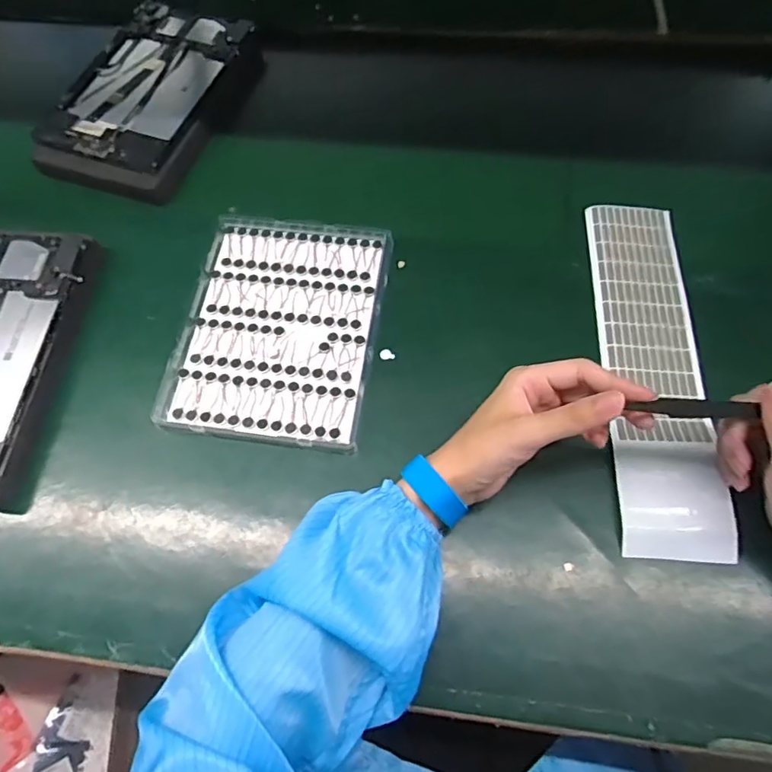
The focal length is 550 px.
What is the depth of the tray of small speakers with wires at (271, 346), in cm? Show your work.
Endpoints: (297, 223), (253, 440)
Real size ≈ 19.3 cm
Size in the image = sqrt((297 - 253)^2 + (440 - 223)^2) = 221 px
Distance from the camera = focal length * real size / size in the image = 550 * 19.3 / 221 = 48.0 cm
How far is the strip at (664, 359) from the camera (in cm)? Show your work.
Endpoints: (638, 206), (679, 560)
Real size ≈ 29.6 cm
Size in the image = sqrt((679 - 638)^2 + (560 - 206)^2) = 356 px
Distance from the camera = focal length * real size / size in the image = 550 * 29.6 / 356 = 45.7 cm
